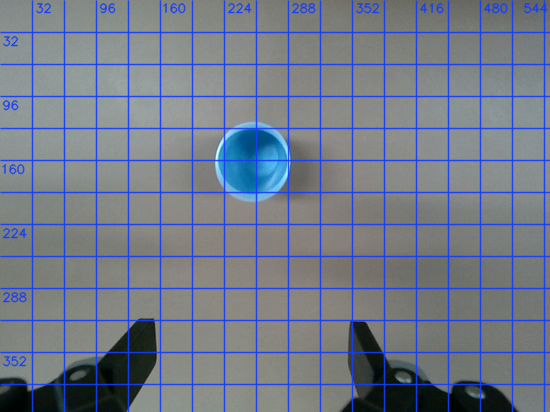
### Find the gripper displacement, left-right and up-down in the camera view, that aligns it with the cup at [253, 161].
Left by 1.9 centimetres and up by 8.8 centimetres.

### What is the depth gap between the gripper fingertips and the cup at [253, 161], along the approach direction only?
30.0 centimetres.

